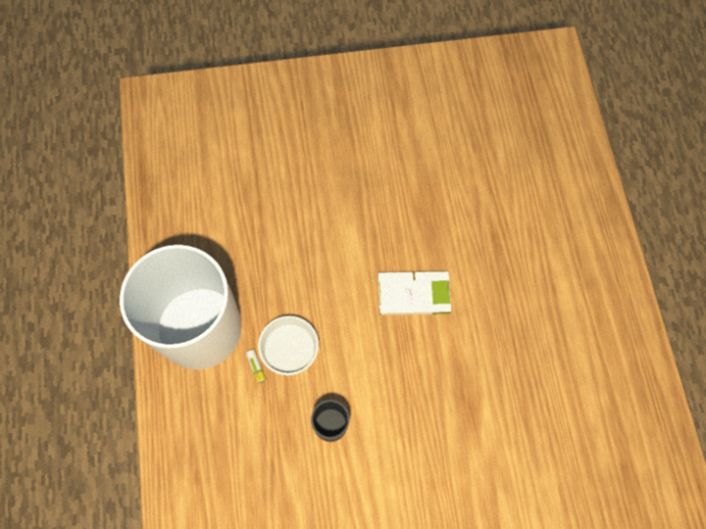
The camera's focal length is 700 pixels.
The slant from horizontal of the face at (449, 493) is 0 deg.
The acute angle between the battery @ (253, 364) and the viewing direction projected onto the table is 27 deg.
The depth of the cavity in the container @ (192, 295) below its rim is 17.7 centimetres.
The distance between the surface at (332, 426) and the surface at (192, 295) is 29.8 centimetres.
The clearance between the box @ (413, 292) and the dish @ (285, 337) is 10.5 centimetres.
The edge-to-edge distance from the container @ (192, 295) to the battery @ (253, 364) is 2.0 centimetres.
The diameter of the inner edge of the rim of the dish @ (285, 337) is 8.4 centimetres.
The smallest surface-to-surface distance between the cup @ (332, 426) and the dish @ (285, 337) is 5.9 centimetres.
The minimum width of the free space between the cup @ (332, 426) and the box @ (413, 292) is 15.9 centimetres.
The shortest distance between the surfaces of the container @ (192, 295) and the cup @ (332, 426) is 15.7 centimetres.
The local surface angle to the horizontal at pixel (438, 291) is 0 deg.
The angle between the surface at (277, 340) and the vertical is 90 deg.
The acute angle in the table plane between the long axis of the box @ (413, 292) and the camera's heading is 85 deg.
